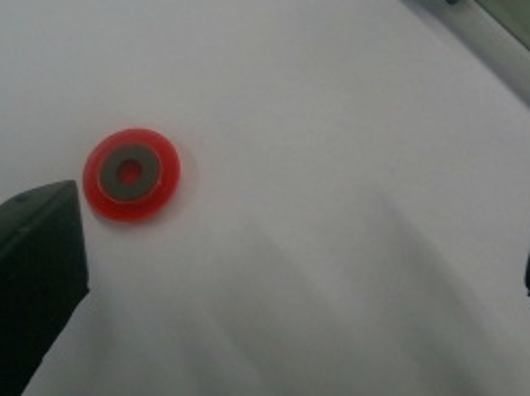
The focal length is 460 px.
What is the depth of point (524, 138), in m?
0.137
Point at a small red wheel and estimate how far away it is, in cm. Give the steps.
Location: (130, 172)
Edge pixels: (83, 175), (179, 175)
Span in pixels = 179 - 83 = 96 px
Physical span ~ 2.8 cm
Depth = focal length * physical span / span in pixels = 460 * 2.8 / 96 = 13.4 cm
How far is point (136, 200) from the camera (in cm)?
12.8
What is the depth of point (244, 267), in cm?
12.9
